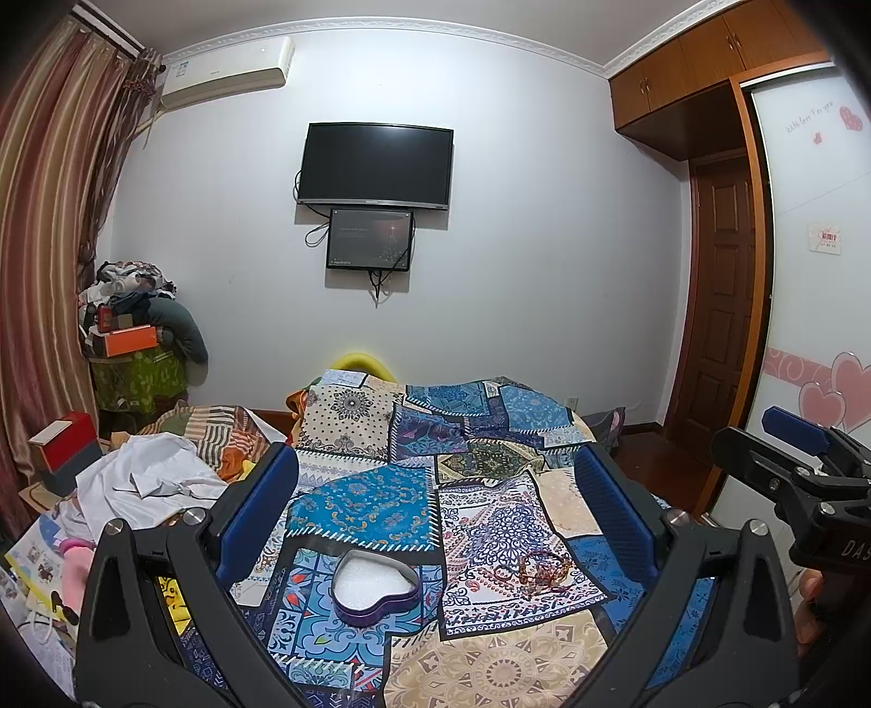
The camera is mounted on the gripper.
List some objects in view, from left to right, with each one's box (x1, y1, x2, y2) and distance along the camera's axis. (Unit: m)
- wall-mounted black television: [297, 123, 453, 210]; 1.370 m
- small black monitor: [327, 209, 412, 271]; 1.461 m
- purple heart-shaped box: [330, 549, 422, 627]; 0.302 m

